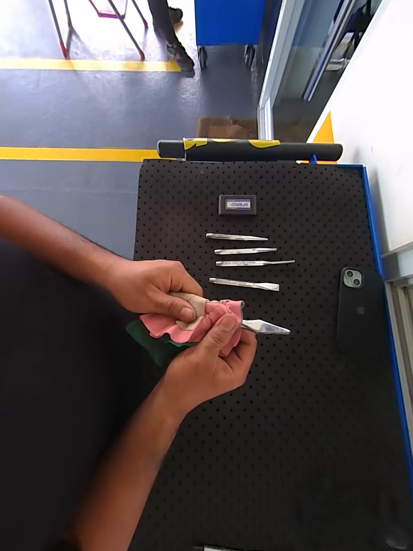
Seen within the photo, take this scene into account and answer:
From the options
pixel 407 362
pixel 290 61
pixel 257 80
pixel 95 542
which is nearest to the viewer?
pixel 95 542

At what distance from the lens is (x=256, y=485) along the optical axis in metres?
0.338

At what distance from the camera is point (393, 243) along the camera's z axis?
421 mm

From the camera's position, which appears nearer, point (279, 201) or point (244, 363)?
point (244, 363)

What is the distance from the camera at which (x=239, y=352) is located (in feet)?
0.822

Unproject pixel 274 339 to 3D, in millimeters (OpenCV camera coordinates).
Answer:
(119, 111, 389)

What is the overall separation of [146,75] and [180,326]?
249.6 centimetres

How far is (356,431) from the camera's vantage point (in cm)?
36.1

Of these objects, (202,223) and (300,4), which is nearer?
(202,223)

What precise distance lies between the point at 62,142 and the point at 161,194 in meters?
2.080

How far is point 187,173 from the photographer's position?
46.1 centimetres

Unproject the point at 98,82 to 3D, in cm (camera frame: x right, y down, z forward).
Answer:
(-91.6, -164.3, 188.9)

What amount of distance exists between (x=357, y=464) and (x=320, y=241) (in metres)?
0.372

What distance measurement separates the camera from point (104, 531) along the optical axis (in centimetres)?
24.3

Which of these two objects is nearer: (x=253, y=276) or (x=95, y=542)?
(x=95, y=542)

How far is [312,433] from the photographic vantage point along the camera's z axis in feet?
1.167

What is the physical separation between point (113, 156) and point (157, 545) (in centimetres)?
195.2

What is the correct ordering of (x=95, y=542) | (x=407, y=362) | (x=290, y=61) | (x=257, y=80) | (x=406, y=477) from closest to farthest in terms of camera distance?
(x=95, y=542) → (x=406, y=477) → (x=407, y=362) → (x=290, y=61) → (x=257, y=80)

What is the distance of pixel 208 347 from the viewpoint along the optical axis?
0.766ft

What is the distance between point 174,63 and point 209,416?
264.1 centimetres

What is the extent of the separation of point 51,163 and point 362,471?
2247 mm

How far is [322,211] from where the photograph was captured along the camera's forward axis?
0.449m

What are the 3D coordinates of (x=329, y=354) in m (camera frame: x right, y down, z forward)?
(0.215, 0.138, 0.389)
